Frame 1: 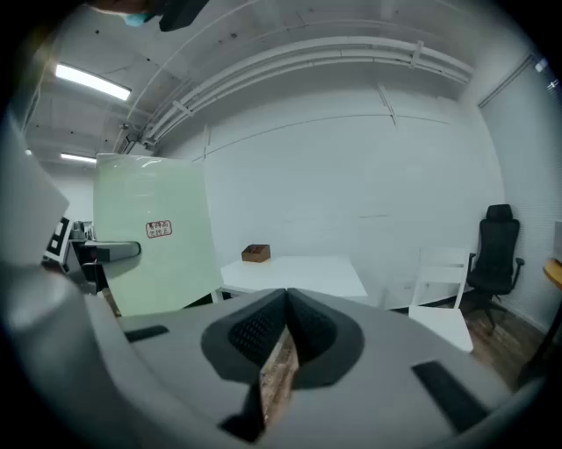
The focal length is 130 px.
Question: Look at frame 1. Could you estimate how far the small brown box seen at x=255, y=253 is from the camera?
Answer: Estimated at 3.5 feet.

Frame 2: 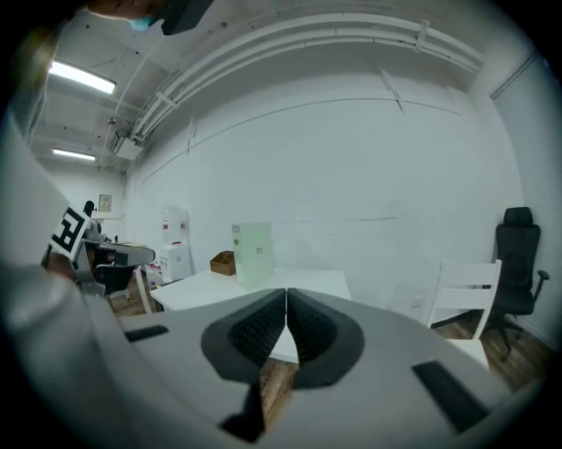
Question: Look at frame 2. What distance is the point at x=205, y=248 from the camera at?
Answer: Approximately 4.5 feet.

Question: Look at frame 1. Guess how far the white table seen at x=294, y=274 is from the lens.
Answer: Somewhere near 2.4 feet.

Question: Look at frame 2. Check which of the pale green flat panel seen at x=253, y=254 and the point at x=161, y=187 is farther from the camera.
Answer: Looks like the point at x=161, y=187.

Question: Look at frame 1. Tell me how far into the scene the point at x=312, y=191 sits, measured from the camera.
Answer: Its depth is about 4.1 feet.

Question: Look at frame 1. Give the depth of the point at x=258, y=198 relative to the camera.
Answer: Around 4.8 feet.

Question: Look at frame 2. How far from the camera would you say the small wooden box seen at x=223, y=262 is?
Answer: Roughly 2.7 feet from the viewpoint.

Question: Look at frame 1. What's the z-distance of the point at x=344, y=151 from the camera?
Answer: Estimated at 3.7 feet.

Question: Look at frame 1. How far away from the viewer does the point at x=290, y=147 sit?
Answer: About 4.3 feet.

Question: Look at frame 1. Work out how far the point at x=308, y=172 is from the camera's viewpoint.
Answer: About 4.2 feet.

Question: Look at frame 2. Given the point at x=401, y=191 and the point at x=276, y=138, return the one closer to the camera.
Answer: Pretty sure it's the point at x=401, y=191.

